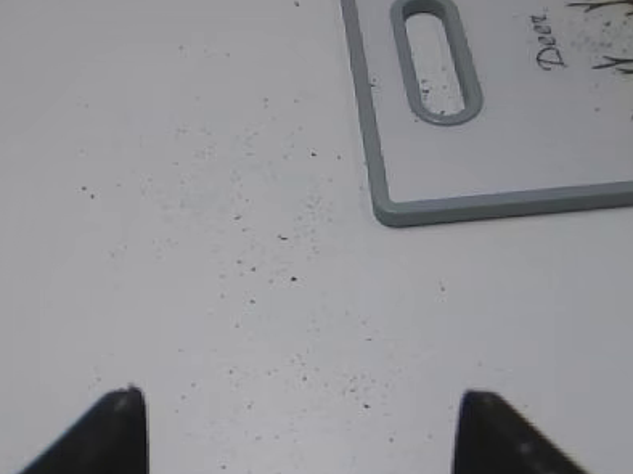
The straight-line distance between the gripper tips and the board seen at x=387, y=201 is 12 in.
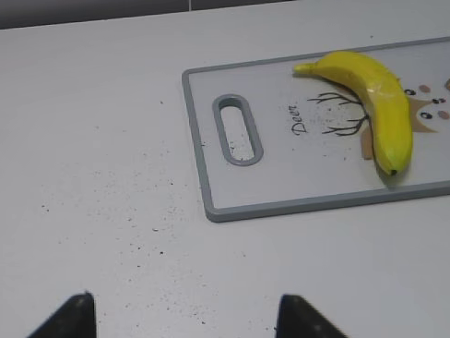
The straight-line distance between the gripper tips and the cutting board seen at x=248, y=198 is 12 in.
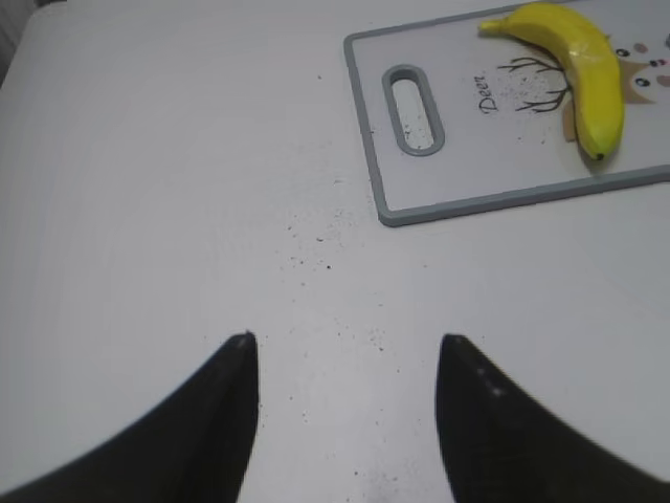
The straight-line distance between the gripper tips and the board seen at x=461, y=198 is 12 in.
